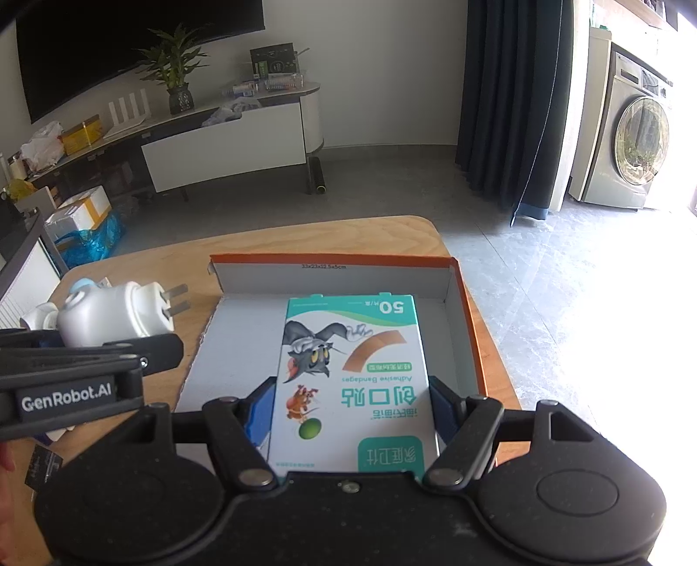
- Could you figure out which of the surface at (x=414, y=489) and the cardboard box at (x=462, y=314) is farther away?
- The cardboard box at (x=462, y=314) is more distant.
- What depth does the camera see the surface at (x=461, y=473) at?
- Looks like 5.7 centimeters.
- Is the surface at (x=389, y=132) at a shallower depth than the surface at (x=285, y=392)?
- no
- Ranking the surface at (x=234, y=230) and the surface at (x=331, y=334) by distance from the camera, which comes out farther?
- The surface at (x=234, y=230) lies farther out.
- How far would I have to move to get from the surface at (x=285, y=392) to the cardboard box at (x=462, y=314) in a straight line?
- Straight line: 15.0 centimeters.
- Camera-to-surface at (x=149, y=287) range?
- 14.6 centimeters from the camera.
- The surface at (x=414, y=489) and the surface at (x=389, y=132): distance?
- Looks like 165.5 centimeters.
